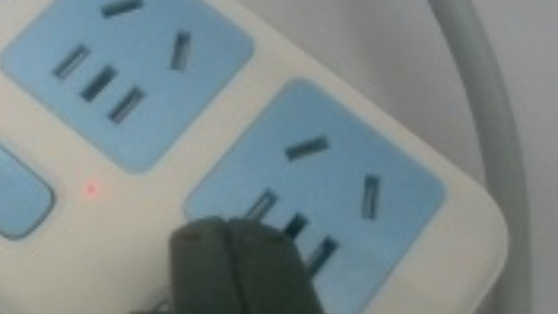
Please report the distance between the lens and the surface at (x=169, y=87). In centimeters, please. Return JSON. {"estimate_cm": 12.2}
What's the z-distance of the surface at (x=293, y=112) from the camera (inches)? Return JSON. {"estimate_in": 4.9}
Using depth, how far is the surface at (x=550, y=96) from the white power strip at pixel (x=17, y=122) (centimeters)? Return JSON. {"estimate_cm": 12.1}
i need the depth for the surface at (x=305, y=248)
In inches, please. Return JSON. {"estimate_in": 4.6}
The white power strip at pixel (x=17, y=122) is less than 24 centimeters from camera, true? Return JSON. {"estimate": true}
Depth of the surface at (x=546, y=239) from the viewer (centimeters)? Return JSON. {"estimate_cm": 16.1}
